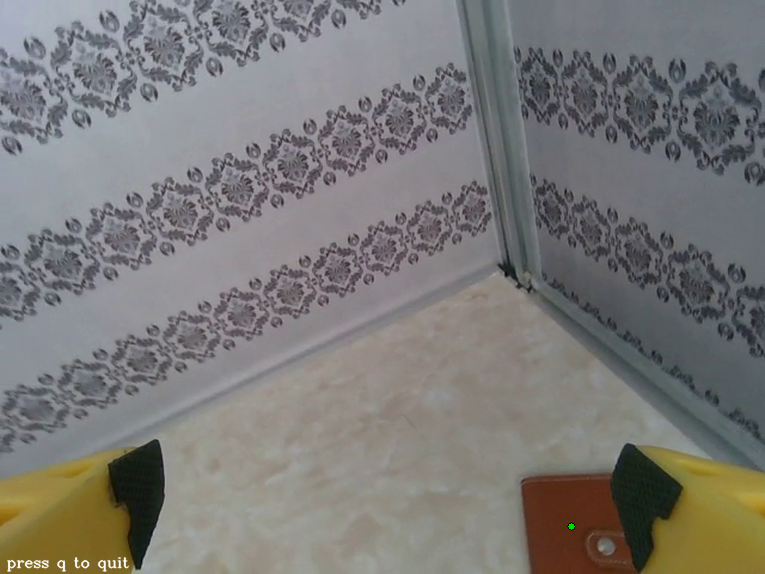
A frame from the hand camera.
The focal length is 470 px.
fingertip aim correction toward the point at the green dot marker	5.0 inches to the right, 8.2 inches down.
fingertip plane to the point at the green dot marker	5.7 inches.
